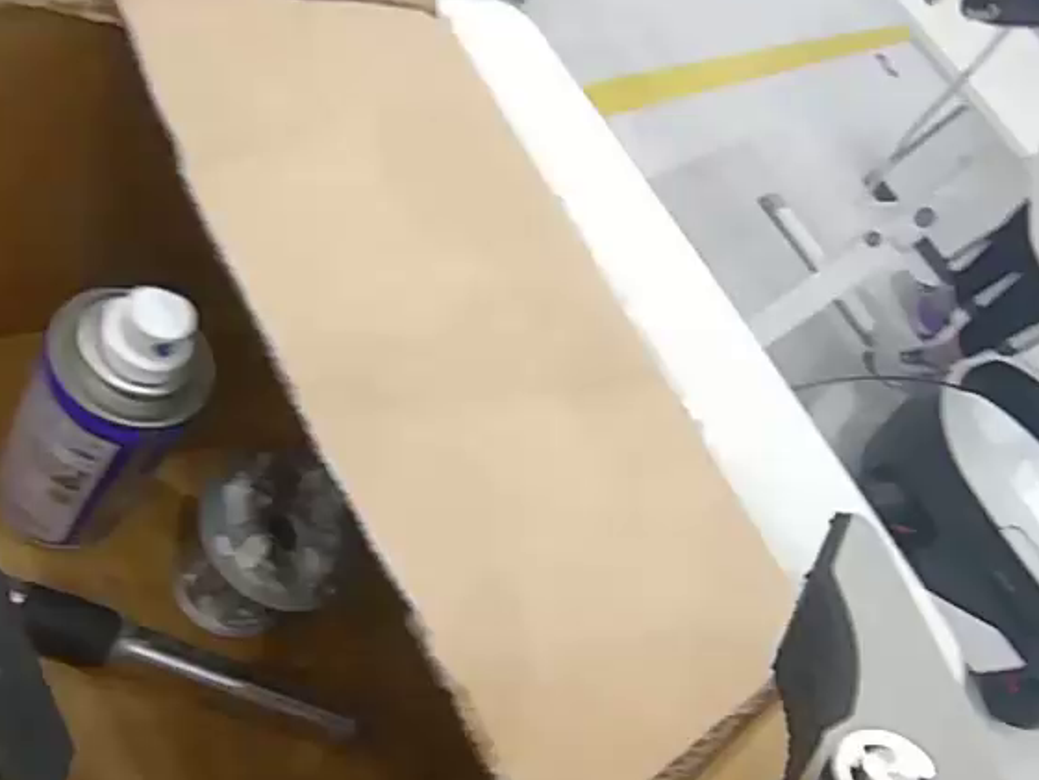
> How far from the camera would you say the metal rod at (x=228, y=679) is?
About 30.0 centimeters from the camera.
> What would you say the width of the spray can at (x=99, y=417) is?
About 4.3 centimeters across.
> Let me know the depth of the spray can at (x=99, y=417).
Around 23.0 centimeters.
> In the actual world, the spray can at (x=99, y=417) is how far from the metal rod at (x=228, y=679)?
Around 11.1 centimeters.
